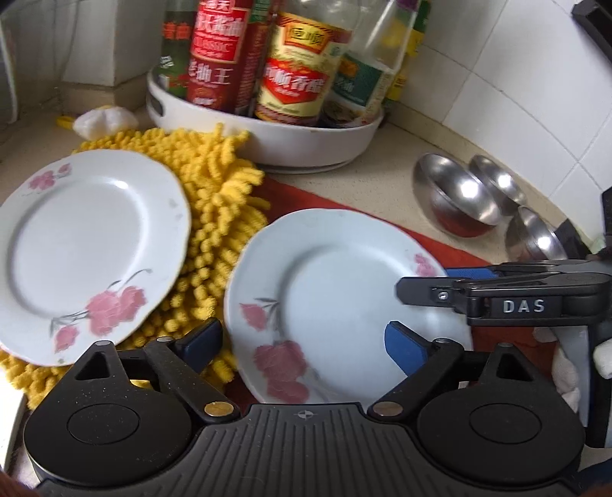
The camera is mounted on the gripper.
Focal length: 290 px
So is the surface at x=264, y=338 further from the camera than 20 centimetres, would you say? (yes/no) no
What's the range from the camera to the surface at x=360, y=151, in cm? 30.4 centimetres
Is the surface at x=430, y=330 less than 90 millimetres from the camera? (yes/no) no
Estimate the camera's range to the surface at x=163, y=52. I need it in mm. 205 millimetres
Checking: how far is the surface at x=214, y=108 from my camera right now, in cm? 21.3 centimetres
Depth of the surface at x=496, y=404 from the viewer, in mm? 53 millimetres
